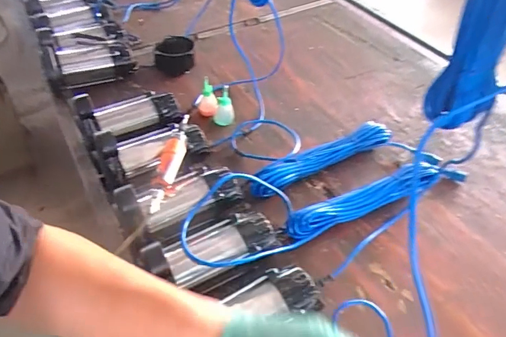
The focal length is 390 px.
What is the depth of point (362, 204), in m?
0.768
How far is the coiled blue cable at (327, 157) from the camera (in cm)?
87.8
